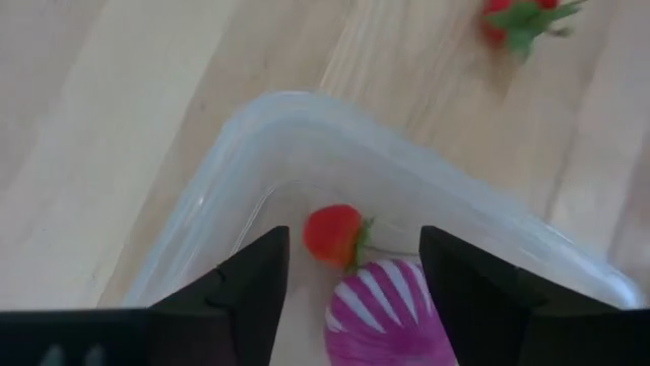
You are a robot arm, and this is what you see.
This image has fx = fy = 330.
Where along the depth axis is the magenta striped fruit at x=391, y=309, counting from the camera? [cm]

12.0 cm

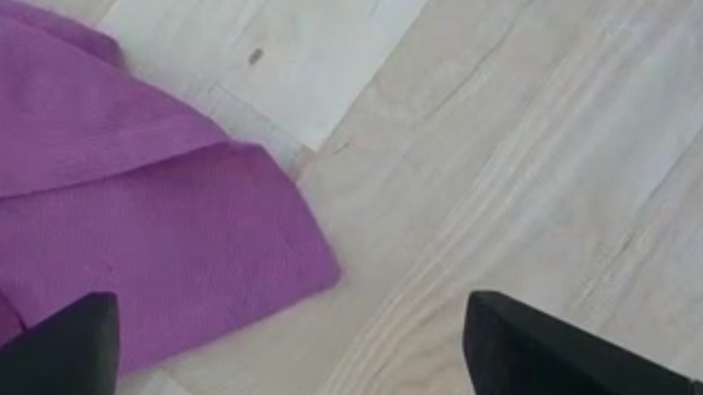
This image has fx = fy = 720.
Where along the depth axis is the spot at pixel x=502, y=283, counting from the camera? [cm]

24.0 cm

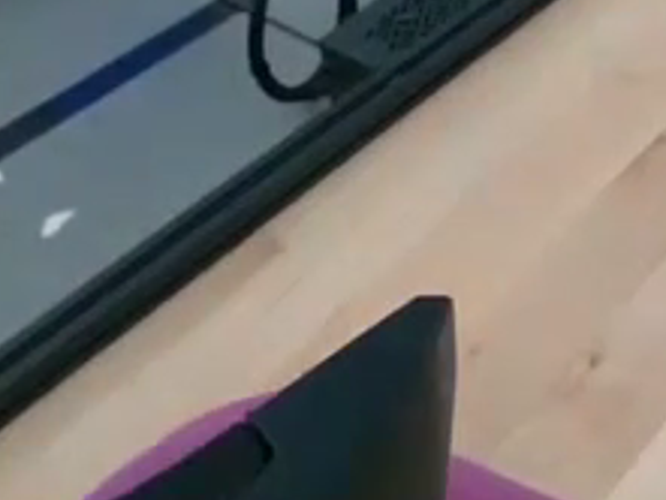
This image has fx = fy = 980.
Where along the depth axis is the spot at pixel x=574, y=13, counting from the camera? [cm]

55.0 cm

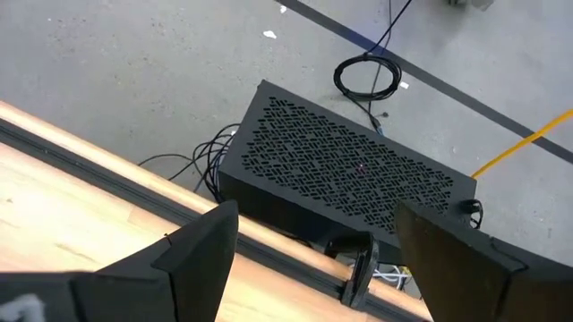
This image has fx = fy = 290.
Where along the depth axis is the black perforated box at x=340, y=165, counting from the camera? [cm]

66.8 cm

